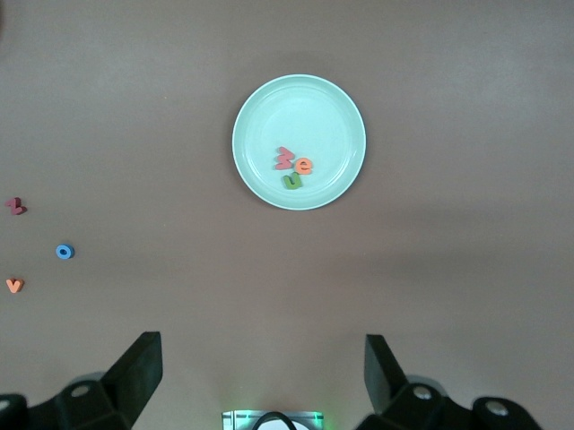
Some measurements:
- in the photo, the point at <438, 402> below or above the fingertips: below
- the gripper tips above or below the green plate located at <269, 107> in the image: below
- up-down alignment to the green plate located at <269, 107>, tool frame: up 0.18 m
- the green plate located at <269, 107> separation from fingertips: 0.42 m
